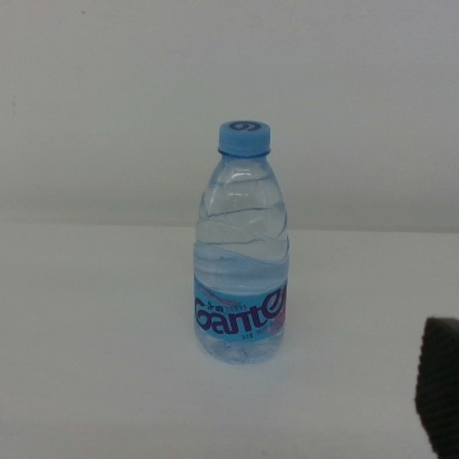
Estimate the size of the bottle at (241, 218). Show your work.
Actual span ≈ 16.0 cm
Opposite edges: (241, 121), (241, 362)
Apparent span = 362 - 121 = 241 px
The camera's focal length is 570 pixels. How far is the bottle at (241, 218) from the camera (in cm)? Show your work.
Distance = focal length × actual span / apparent span = 570 × 16.0 / 241 = 37.8 cm
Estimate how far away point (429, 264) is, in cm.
52.8
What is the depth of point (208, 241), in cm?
35.6
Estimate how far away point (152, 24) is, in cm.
57.2
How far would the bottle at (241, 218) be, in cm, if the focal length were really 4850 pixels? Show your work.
Distance = focal length × actual span / apparent span = 4850 × 16.0 / 241 = 322.0 cm
